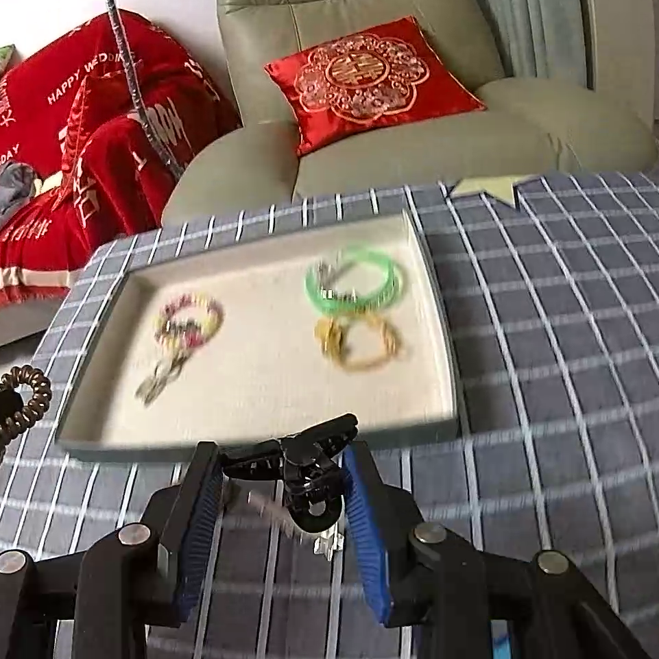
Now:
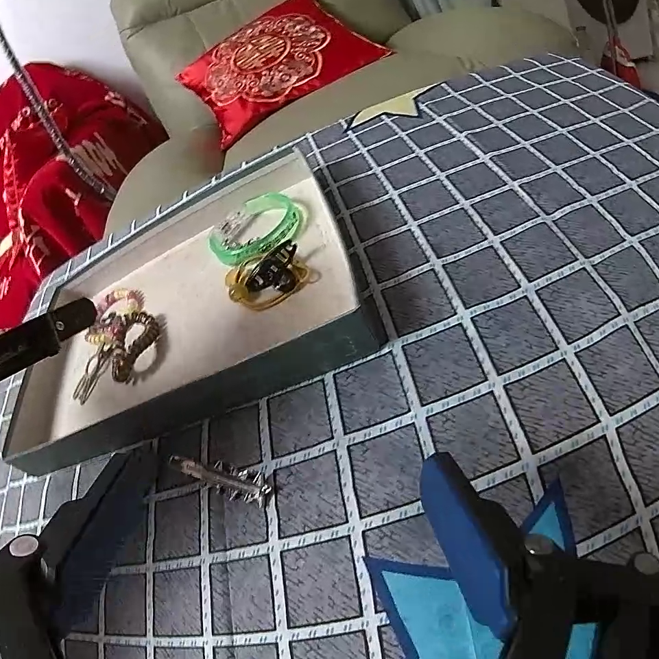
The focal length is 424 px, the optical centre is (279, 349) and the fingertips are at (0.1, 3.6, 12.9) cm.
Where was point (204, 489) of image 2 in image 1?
[275, 528]
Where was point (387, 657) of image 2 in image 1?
out of view
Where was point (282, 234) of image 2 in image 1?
[379, 298]
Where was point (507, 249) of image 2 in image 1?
[572, 381]
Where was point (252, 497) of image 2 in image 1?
[321, 545]
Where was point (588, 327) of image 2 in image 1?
[617, 468]
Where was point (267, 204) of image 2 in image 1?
[365, 257]
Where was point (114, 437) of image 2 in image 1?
[181, 450]
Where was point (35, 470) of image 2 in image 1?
[82, 455]
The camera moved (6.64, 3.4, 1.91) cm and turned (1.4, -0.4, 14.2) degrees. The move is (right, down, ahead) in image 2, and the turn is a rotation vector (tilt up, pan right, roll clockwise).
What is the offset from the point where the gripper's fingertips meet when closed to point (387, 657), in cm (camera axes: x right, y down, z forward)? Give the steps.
In image 1: out of view, so can't triangulate
Depth ≈ 12.9 cm
Right of the camera ≈ 4.2 cm
Down from the camera ≈ 12.1 cm
From the fingertips = (right, down, depth) - fingertips = (4.2, 12.1, 12.9) - (0.1, 3.6, 12.9) = (4.1, 8.5, 0.0) cm
Would the fingertips close on that exact spot? no
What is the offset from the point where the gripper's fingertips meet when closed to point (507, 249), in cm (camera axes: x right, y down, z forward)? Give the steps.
In image 1: (572, 381)
Lens distortion: too large to triangulate
Depth ≈ 21.2 cm
Right of the camera ≈ 13.0 cm
Down from the camera ≈ -5.7 cm
From the fingertips = (right, down, depth) - fingertips = (13.0, -5.7, 21.2) - (0.1, 3.6, 12.9) = (12.9, -9.3, 8.3) cm
Would the fingertips close on that exact spot? no
